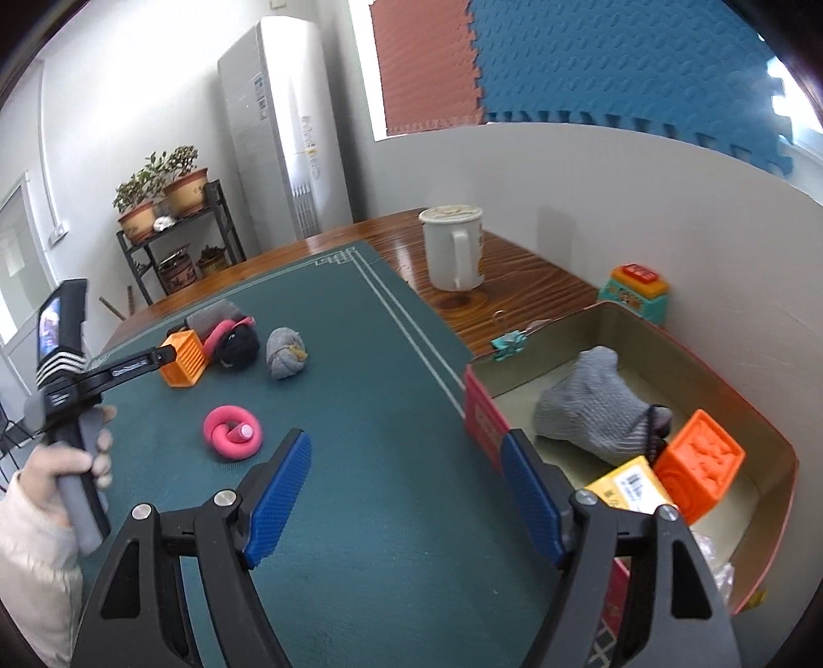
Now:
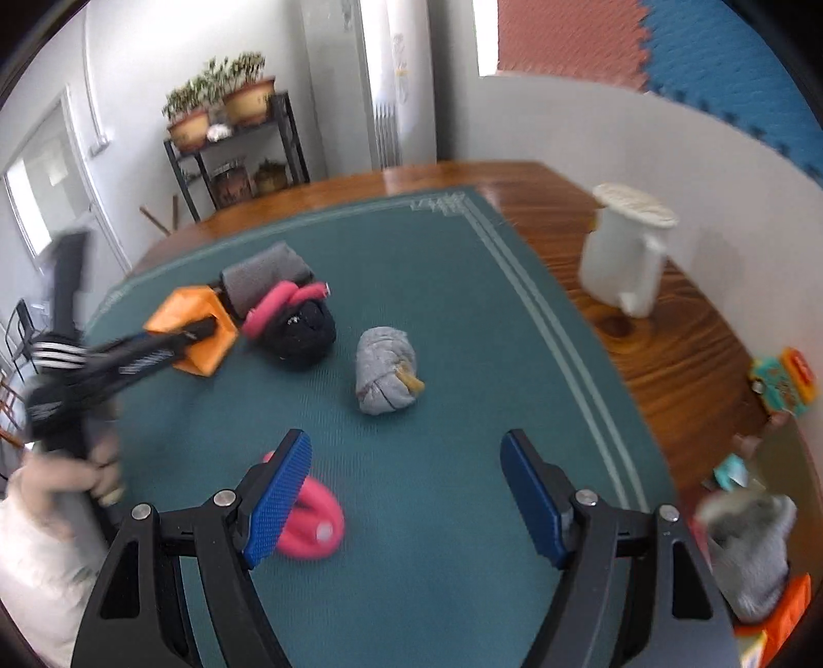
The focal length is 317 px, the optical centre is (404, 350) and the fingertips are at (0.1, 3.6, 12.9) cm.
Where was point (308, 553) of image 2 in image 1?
[236, 450]
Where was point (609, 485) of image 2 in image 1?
[439, 390]
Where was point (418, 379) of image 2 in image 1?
[305, 352]
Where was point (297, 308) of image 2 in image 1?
[233, 329]
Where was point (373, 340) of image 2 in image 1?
[274, 334]
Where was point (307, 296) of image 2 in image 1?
[240, 325]
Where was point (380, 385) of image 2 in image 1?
[278, 355]
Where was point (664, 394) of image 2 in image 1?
[494, 333]
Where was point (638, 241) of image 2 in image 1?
[450, 237]
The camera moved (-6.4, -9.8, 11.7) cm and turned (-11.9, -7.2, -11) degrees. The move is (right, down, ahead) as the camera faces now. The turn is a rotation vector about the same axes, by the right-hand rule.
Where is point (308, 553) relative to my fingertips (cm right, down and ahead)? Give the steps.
In image 1: (236, 450)
Lens distortion: too large to triangulate
Depth ≈ 13.7 cm
Right of the camera ≈ -5.1 cm
Down from the camera ≈ 10.8 cm
Offset = (right, down, depth) - fingertips = (-5.1, 10.8, 13.7) - (0.1, 3.6, 12.9) = (-5.2, 7.2, 0.8) cm
Would the fingertips close on that exact spot? no
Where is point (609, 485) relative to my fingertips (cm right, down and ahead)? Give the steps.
In image 1: (439, 390)
Lens distortion: too large to triangulate
Depth ≈ 15.3 cm
Right of the camera ≈ 12.7 cm
Down from the camera ≈ 8.4 cm
Offset = (right, down, depth) - fingertips = (12.7, 8.4, 15.3) - (0.1, 3.6, 12.9) = (12.6, 4.8, 2.4) cm
Would the fingertips close on that exact spot? no
